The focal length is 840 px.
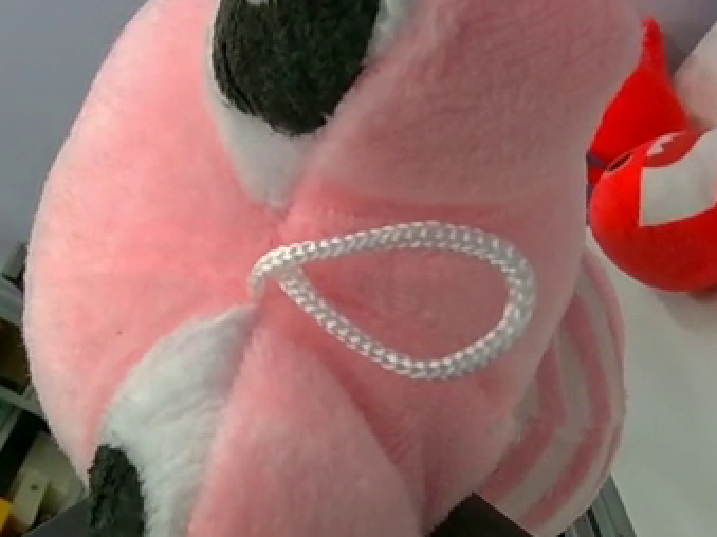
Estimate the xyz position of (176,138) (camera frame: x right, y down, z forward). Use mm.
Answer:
(-19, -14, 89)

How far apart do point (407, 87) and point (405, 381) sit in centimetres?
2.9

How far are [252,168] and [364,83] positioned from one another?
0.052 ft

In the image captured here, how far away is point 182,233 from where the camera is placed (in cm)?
8.7

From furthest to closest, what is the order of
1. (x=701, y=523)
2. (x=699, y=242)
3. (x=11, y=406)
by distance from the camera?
1. (x=11, y=406)
2. (x=699, y=242)
3. (x=701, y=523)

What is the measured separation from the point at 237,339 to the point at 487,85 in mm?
32

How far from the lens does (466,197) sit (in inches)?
3.25

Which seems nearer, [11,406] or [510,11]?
[510,11]

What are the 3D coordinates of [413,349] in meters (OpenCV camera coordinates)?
(0.005, 0.008, 0.085)

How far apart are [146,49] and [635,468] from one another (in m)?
0.53

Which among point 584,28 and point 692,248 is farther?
point 692,248

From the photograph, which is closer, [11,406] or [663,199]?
[663,199]

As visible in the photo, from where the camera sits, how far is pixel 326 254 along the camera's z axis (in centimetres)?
8.1

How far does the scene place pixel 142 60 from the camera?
9.6 centimetres

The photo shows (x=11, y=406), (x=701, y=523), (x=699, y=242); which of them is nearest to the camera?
(x=701, y=523)

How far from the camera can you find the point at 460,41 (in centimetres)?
7.2

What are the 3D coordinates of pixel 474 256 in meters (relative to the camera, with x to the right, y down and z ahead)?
(0.012, -0.001, 0.085)

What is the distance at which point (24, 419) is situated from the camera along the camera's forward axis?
2758 millimetres

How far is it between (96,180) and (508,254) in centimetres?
4.7

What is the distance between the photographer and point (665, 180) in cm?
53.8

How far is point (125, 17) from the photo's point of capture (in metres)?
0.75

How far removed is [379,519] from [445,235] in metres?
0.03

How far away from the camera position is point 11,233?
33.40 inches
